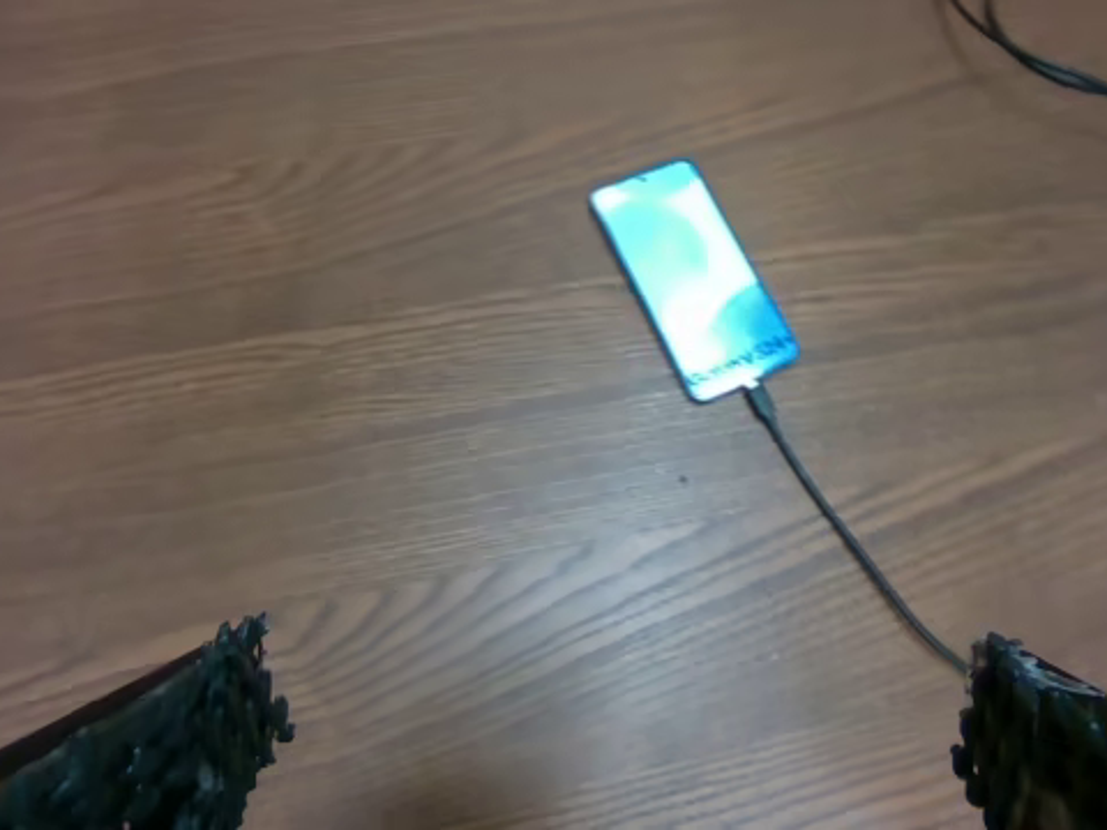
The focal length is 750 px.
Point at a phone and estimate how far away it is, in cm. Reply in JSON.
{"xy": [725, 333], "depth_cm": 46.2}
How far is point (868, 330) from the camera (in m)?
0.48
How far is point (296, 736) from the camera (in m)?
0.38
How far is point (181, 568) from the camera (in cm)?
40.1
